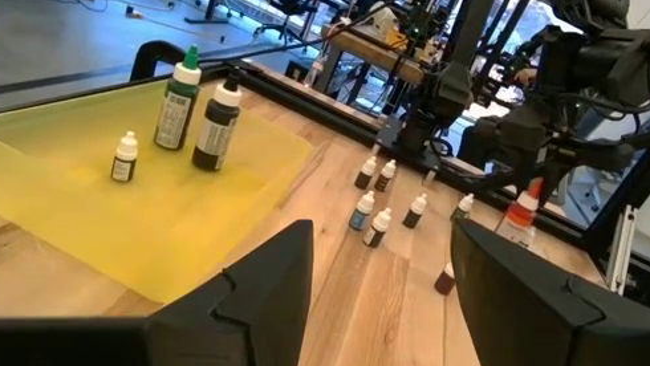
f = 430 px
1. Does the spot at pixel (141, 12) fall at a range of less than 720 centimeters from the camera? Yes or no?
yes
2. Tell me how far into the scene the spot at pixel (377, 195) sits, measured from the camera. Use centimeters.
Approximately 60.8 centimeters.
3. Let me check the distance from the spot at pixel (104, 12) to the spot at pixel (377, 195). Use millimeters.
Straight line: 3950 millimeters.
